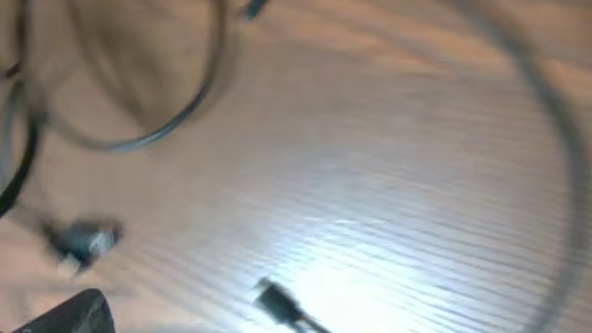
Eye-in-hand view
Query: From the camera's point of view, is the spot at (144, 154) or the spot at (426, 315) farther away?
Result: The spot at (144, 154)
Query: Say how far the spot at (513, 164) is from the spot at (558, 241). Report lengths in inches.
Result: Roughly 1.7 inches
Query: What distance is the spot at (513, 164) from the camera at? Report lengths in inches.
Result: Roughly 10.4 inches
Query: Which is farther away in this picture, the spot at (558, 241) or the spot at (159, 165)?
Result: The spot at (159, 165)
